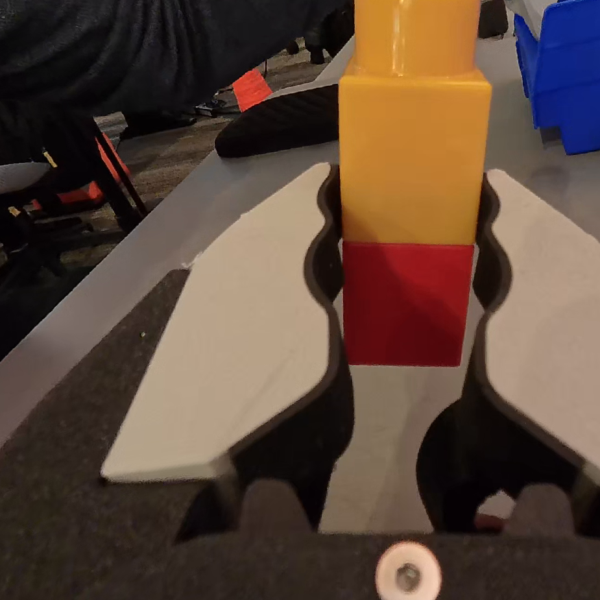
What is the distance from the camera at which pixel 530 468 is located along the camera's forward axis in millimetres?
68

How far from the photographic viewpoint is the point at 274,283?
0.302 feet

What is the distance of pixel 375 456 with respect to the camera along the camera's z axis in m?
0.212

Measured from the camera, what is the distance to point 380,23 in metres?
0.096

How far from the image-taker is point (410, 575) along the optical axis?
2.18 inches

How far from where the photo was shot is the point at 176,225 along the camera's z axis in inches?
17.85

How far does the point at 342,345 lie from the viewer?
0.264 feet
